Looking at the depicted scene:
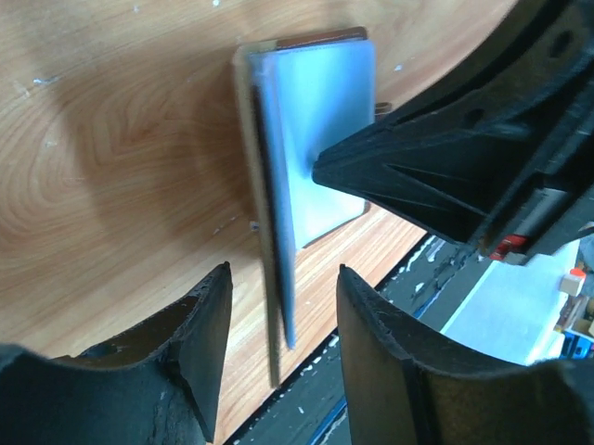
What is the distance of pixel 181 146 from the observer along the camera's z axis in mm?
157

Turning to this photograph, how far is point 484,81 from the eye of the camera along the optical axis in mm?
148

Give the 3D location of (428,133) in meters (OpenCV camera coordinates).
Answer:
(0.049, -0.034, 0.152)

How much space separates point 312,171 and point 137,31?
0.313 ft

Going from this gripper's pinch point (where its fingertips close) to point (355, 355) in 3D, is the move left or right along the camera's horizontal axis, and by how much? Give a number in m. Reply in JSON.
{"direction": "right", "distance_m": 0.021}

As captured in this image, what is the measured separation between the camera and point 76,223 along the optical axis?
0.14 meters

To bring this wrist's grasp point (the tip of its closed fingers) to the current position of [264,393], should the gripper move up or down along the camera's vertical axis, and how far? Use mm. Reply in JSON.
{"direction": "down", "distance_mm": 82}

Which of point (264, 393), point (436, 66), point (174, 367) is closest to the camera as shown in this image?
point (174, 367)

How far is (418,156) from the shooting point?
16.3 centimetres

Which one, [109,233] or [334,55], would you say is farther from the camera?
[334,55]

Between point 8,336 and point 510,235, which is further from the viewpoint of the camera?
point 510,235

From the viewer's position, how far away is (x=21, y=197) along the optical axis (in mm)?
123

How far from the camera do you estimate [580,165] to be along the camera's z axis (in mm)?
135

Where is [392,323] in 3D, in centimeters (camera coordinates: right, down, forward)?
(2.2, 2.3, 9.3)

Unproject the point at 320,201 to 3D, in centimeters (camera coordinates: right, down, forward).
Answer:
(1.2, -1.1, 21.0)

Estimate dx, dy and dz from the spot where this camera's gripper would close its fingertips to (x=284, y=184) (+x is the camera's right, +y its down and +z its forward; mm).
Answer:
(-1, -36, 35)

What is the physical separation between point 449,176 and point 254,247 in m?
0.10

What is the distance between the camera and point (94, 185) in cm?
13.8

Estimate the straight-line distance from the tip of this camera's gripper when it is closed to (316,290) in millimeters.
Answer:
99

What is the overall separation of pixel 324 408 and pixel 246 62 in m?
0.24

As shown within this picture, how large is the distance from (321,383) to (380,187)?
157 millimetres

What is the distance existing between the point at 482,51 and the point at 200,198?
12.5 cm

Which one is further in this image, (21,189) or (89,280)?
(89,280)

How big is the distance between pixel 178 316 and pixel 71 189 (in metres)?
0.07

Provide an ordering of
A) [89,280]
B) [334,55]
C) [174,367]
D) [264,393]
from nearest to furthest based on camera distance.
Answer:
[174,367] → [89,280] → [334,55] → [264,393]

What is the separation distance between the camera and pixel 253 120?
0.17m

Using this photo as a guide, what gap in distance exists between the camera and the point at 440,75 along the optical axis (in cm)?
27.6
